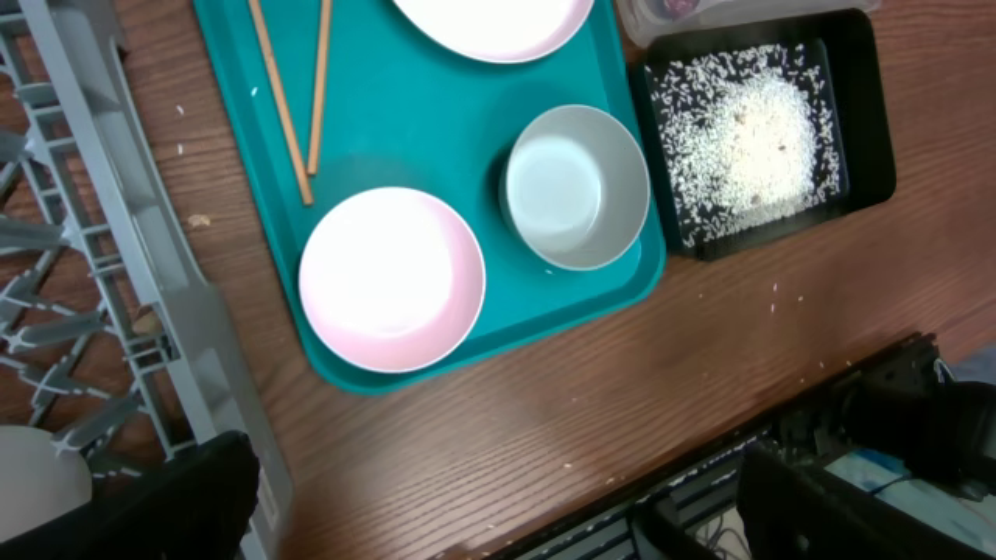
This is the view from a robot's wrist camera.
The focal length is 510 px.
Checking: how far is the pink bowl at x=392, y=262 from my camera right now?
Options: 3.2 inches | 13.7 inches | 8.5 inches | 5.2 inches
13.7 inches

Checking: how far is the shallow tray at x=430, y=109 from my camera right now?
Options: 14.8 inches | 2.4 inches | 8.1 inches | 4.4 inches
14.8 inches

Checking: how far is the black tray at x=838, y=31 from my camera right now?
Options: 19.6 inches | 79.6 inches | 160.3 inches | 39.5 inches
19.6 inches

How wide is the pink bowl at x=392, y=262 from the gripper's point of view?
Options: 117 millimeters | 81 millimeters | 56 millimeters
117 millimeters

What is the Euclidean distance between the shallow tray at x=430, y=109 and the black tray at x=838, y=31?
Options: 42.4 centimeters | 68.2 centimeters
42.4 centimeters

